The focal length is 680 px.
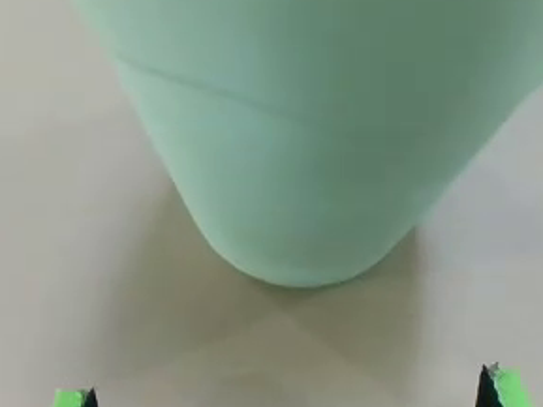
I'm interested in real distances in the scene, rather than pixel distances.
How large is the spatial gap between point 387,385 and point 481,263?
44 mm

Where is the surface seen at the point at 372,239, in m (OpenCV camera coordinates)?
(0.023, 0.008, 0.150)

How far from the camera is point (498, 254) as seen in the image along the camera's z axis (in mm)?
187

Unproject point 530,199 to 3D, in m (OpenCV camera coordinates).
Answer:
(0.077, -0.001, 0.192)

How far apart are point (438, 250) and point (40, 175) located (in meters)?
0.119

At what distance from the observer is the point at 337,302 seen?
182mm

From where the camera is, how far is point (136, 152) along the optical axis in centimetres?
19.7

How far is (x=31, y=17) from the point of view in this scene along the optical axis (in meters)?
0.214

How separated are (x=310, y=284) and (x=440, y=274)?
0.123ft

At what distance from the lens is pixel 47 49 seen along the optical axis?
210 millimetres

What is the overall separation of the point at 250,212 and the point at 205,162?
0.72 inches

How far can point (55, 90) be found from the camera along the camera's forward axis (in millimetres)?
205

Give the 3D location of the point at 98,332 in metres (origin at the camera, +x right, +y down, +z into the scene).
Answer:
(-0.047, 0.035, 0.179)

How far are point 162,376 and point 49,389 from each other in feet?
0.104

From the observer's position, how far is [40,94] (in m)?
0.204

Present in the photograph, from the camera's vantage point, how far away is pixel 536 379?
0.175 meters

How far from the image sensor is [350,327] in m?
0.180

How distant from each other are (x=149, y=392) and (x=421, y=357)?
7.4 cm
